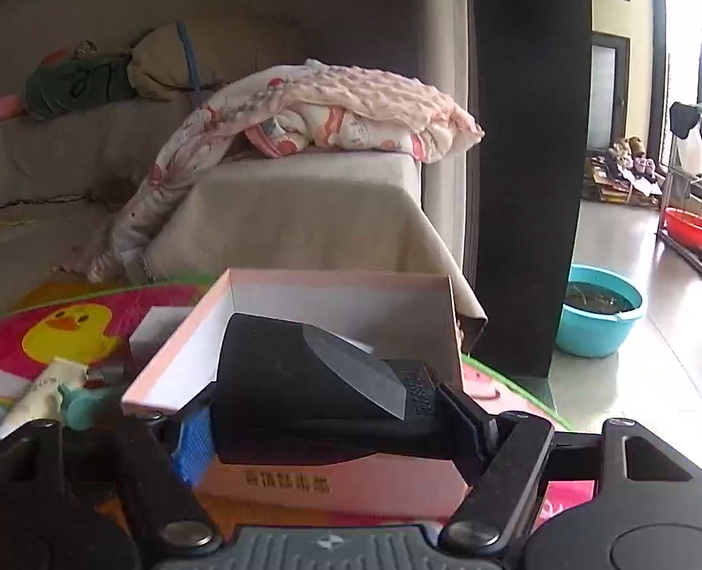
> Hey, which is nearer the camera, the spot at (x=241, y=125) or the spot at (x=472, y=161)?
spot at (x=241, y=125)
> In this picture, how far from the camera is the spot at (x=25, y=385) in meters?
0.356
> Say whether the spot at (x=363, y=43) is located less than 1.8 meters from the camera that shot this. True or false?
True.
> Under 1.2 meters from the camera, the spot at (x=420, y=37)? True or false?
True.
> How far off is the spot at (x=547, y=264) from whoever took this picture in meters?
1.086
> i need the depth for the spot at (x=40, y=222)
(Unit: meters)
0.988
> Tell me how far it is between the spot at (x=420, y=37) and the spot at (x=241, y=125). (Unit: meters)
0.401
